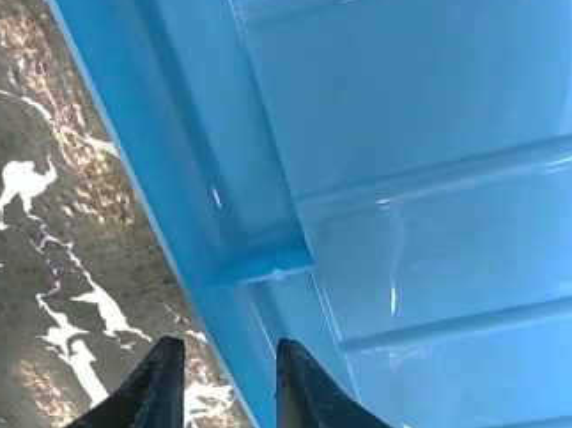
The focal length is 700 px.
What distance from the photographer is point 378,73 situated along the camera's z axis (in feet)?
0.40

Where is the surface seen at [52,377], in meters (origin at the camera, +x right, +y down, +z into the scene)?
(-0.063, 0.044, 0.181)

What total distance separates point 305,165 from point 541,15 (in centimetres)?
4.7

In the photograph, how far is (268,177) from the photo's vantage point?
14.1cm

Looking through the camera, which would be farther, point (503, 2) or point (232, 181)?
point (232, 181)

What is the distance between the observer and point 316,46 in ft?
0.39

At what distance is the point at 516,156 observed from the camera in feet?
0.43

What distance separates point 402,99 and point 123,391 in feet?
0.23

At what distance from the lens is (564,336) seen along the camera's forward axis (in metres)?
0.16

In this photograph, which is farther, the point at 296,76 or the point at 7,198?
the point at 7,198

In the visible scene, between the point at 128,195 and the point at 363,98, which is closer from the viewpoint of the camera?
the point at 363,98

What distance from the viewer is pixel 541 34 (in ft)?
0.39

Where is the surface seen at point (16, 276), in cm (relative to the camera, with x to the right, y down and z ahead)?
(-6.4, 1.5, 16.0)

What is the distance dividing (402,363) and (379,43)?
3.11 inches

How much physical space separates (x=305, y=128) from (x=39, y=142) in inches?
2.15

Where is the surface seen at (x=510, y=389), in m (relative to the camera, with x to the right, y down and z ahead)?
(0.055, 0.043, 0.169)

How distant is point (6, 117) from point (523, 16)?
0.317 feet

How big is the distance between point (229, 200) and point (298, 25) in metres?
0.04

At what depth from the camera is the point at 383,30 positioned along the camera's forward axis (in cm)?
11.8

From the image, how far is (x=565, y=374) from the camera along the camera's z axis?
0.543 feet

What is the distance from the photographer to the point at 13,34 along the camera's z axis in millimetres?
127
